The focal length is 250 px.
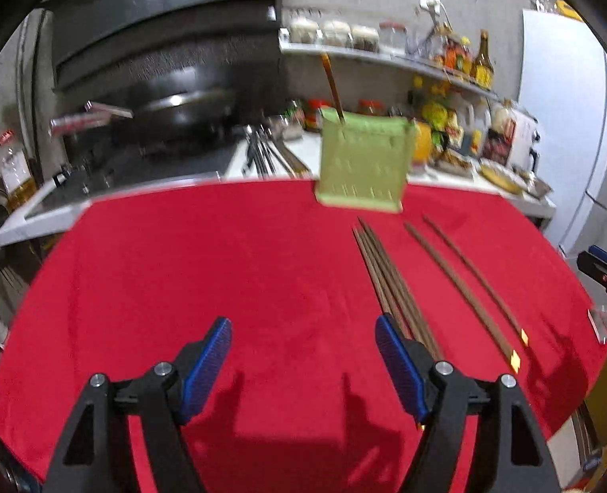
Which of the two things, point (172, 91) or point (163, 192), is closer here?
point (163, 192)

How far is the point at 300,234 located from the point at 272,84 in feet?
2.053

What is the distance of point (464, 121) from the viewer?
0.677m

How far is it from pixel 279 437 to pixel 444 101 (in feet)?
3.289

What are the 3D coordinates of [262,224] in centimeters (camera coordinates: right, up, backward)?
(-5.4, 3.0, -32.0)

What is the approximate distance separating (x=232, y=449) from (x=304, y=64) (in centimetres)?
88.6

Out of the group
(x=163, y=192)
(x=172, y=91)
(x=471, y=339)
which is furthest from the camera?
(x=172, y=91)

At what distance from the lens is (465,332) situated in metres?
0.197

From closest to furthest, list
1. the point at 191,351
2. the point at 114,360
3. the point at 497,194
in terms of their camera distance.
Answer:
the point at 191,351, the point at 114,360, the point at 497,194

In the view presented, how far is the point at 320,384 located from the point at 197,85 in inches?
33.62

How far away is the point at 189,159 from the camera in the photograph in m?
0.507

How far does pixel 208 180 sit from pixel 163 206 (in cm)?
10.7

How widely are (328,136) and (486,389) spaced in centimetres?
32.2

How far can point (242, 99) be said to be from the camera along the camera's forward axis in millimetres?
680

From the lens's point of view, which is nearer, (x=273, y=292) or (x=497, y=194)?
(x=273, y=292)

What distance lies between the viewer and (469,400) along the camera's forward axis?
0.181ft

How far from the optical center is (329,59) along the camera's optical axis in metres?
0.620

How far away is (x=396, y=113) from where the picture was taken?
69.7cm

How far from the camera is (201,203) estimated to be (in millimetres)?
357

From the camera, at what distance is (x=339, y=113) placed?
0.917 ft

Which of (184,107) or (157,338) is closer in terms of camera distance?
(157,338)

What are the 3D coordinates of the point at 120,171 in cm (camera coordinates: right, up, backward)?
(-47.8, 20.4, -49.0)

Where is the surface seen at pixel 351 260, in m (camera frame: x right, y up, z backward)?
(0.055, -0.016, -0.273)
